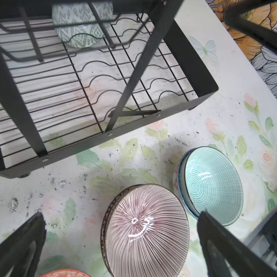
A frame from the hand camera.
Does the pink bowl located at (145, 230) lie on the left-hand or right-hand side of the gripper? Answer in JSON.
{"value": "right"}

